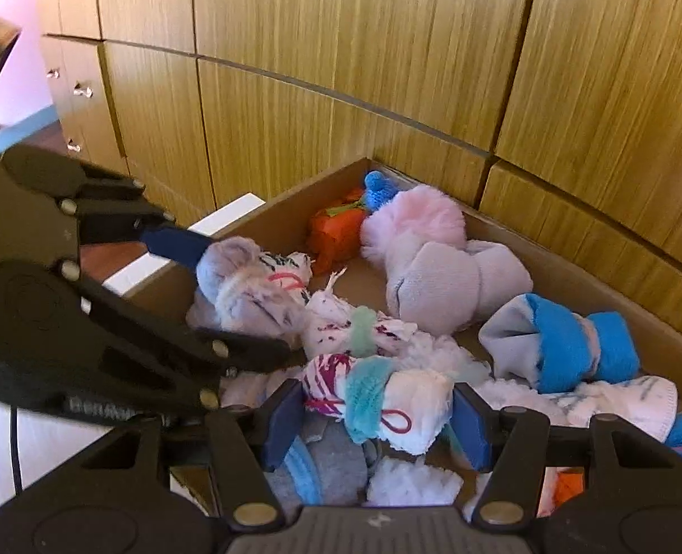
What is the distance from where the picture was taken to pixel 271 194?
42.9 centimetres

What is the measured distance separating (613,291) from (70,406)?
275 mm

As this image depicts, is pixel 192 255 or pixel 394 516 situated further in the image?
pixel 192 255

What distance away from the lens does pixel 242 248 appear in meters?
0.200

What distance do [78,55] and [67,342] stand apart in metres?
0.850

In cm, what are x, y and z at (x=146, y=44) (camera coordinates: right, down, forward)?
(-26.8, -31.4, 45.1)

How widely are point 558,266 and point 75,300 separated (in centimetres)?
25.2

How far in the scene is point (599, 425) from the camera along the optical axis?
3.00 inches

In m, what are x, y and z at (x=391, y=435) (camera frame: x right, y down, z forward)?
(0.015, 0.049, 0.120)

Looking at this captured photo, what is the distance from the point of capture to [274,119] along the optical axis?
360 millimetres

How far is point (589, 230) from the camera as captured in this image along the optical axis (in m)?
0.214

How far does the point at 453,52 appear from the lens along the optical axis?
0.215 m

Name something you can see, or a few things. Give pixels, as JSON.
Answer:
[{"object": "teal band", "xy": [375, 402]}]

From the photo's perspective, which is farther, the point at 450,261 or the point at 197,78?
the point at 197,78

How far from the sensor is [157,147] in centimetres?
57.7

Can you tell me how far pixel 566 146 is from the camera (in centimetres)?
19.9

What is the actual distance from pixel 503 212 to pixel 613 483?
0.221 meters

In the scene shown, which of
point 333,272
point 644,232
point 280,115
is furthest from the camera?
point 280,115
